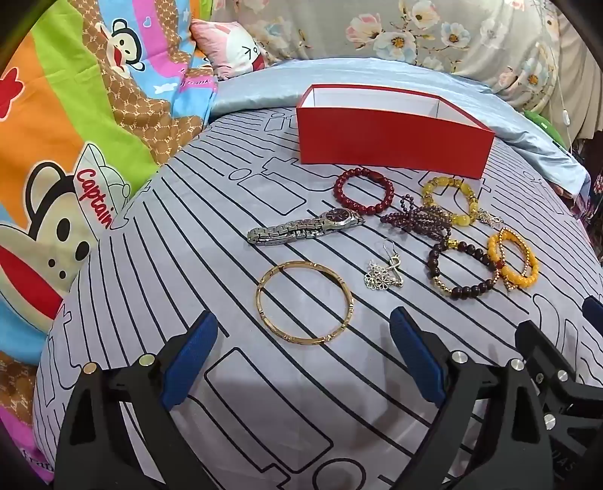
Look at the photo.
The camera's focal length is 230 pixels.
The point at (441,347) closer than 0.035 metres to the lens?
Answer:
No.
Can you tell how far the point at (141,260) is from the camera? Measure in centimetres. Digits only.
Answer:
16.9
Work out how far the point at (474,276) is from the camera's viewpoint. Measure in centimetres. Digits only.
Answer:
13.7
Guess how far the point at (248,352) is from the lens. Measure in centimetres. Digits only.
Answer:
11.8
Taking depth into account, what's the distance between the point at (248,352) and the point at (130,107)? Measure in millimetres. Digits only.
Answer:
469
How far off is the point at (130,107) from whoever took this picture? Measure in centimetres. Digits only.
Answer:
29.1
